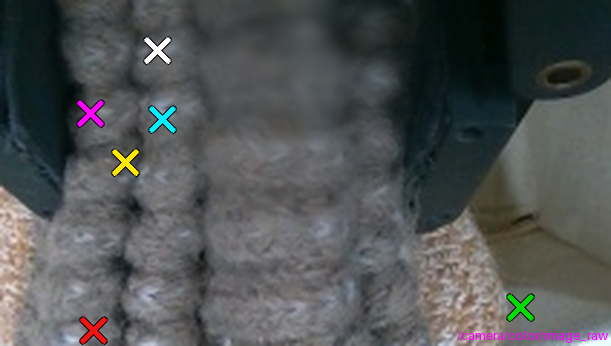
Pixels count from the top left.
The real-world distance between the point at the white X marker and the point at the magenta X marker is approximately 1.2 centimetres.
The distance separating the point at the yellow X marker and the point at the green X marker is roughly 8.8 centimetres.
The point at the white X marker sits 8.2 centimetres from the camera.
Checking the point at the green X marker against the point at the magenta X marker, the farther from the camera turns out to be the point at the green X marker.
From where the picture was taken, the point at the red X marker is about 8.0 centimetres away.
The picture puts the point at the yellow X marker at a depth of 8.2 centimetres.
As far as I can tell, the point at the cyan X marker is 8.2 centimetres from the camera.
